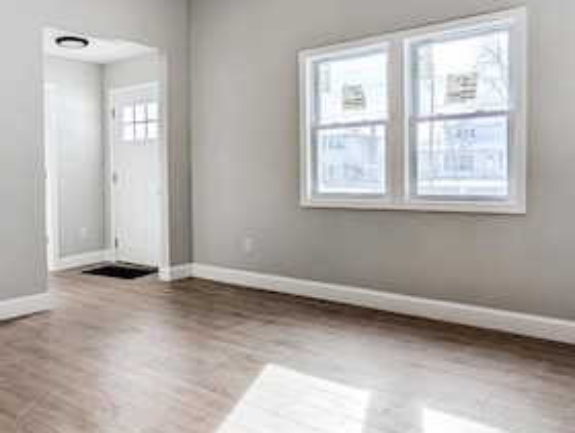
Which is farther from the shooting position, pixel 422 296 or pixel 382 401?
pixel 422 296

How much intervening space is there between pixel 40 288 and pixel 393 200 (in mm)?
2958

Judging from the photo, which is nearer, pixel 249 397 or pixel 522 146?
pixel 249 397

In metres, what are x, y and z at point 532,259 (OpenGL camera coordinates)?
(1.58, -0.26, -3.75)

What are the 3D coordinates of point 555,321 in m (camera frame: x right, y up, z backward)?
(1.68, -0.66, -3.71)

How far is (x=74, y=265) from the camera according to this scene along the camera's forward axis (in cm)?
622

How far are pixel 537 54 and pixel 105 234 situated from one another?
5278 mm

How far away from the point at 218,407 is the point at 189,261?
318 centimetres

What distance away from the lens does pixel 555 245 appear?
367cm

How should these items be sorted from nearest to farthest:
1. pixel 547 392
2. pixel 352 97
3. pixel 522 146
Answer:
pixel 547 392
pixel 522 146
pixel 352 97

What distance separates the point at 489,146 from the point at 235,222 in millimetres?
2445

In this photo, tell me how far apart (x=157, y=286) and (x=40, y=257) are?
4.41ft

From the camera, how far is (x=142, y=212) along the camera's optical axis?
6285 millimetres

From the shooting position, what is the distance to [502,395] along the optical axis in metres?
2.84

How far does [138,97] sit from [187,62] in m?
1.12

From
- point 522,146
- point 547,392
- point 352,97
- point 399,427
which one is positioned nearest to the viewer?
point 399,427

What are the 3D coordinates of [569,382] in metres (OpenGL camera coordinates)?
(1.43, -0.85, -3.04)

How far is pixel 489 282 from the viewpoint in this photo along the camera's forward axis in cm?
392

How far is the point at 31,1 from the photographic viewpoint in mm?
3783

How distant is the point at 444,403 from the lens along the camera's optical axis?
8.89 ft

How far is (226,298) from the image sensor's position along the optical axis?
4.66m

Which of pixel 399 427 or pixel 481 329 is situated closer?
pixel 399 427

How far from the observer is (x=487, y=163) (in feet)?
12.8
